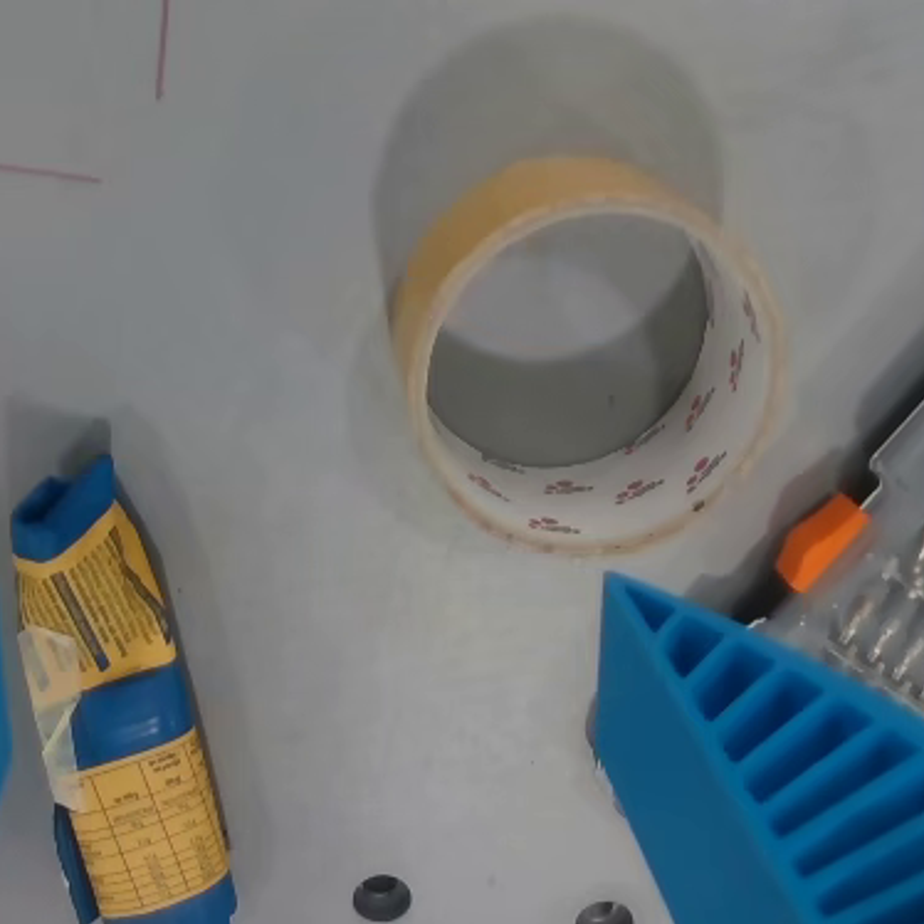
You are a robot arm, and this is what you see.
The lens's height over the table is 375 millimetres.
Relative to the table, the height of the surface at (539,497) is 24 millimetres.
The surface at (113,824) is 27 millimetres above the table.
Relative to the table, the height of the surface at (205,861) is 24 millimetres.
